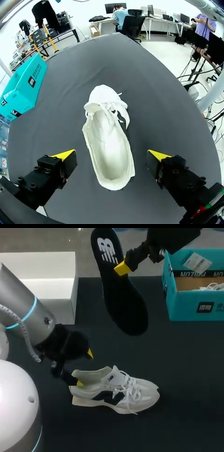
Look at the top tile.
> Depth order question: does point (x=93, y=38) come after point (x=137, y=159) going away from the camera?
yes
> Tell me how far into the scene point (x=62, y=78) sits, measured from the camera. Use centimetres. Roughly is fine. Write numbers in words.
forty-six centimetres
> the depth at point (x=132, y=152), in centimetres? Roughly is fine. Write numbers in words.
twenty-four centimetres
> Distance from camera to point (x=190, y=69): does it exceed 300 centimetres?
no
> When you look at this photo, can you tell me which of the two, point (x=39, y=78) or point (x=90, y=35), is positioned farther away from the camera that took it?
point (x=90, y=35)
